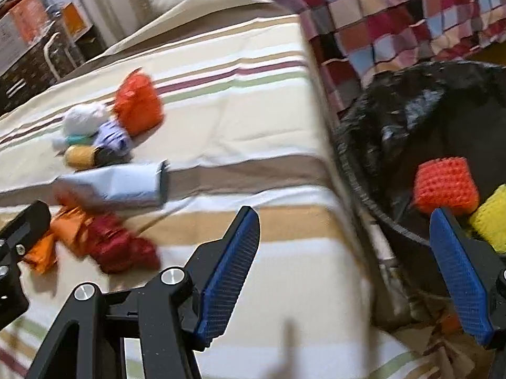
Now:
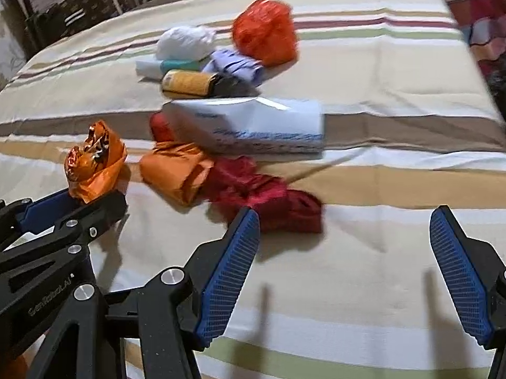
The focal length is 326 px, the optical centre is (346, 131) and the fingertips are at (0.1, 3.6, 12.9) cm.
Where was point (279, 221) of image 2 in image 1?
[126, 262]
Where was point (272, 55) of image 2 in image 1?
[139, 124]
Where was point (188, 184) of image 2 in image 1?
[78, 239]
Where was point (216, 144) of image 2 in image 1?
[94, 206]
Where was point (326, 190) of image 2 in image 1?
[163, 235]
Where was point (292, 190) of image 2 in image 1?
[135, 237]
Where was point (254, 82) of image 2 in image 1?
[122, 150]
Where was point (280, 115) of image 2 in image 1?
[129, 178]
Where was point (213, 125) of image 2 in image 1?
[88, 191]
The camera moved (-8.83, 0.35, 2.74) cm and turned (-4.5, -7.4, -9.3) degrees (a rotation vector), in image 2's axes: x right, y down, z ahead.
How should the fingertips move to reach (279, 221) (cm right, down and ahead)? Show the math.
Match in image 1: (126, 262)
Lens distortion: too large to triangulate
Estimated depth ≈ 13.9 cm
Right of the camera ≈ -3.0 cm
Down from the camera ≈ 4.0 cm
Offset = (right, down, depth) − fingertips = (-3.0, 4.0, 13.9) − (0.1, 3.6, 12.9) = (-3.1, 0.4, 1.0) cm
Between the fingers? maybe
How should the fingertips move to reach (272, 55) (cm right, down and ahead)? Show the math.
Match in image 1: (139, 124)
Lens distortion: too large to triangulate
Estimated depth ≈ 23.7 cm
Right of the camera ≈ -5.6 cm
Down from the camera ≈ -5.7 cm
Offset = (right, down, depth) − fingertips = (-5.6, -5.7, 23.7) − (0.1, 3.6, 12.9) = (-5.7, -9.3, 10.8) cm
Between the fingers? no
